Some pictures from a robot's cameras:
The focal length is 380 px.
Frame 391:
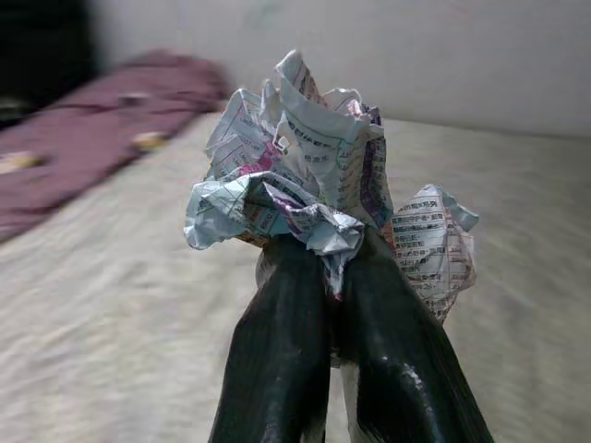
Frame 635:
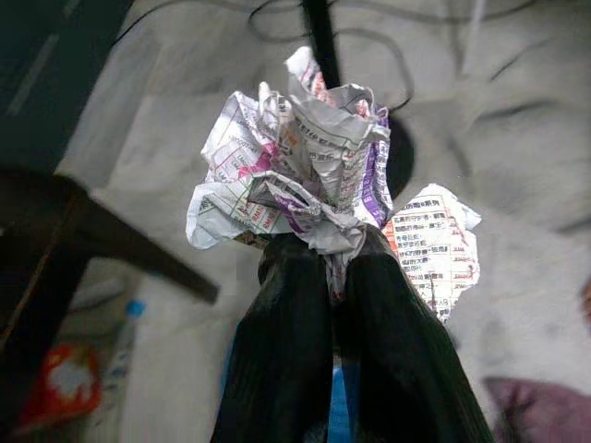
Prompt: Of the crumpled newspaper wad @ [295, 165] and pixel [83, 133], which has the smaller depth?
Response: The crumpled newspaper wad @ [295, 165].

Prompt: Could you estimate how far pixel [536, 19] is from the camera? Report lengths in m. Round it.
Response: 0.87 meters.

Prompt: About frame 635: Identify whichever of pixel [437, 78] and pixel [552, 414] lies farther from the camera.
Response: Pixel [437, 78].

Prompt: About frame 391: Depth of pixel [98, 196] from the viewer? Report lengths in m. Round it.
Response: 0.83 meters.

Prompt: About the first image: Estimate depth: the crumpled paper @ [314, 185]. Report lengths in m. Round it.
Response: 0.09 meters.

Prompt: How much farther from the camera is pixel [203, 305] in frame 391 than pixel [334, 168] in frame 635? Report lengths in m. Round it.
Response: 0.49 meters.

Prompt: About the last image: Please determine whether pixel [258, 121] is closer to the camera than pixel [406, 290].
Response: No.

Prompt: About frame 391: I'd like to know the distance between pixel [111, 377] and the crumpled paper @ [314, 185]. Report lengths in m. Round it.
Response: 0.49 meters.

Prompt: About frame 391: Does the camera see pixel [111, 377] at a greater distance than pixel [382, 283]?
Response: Yes.

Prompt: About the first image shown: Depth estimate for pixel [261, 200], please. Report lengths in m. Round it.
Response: 0.08 meters.

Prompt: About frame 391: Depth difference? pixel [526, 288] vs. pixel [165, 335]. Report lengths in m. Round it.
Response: 0.08 meters.

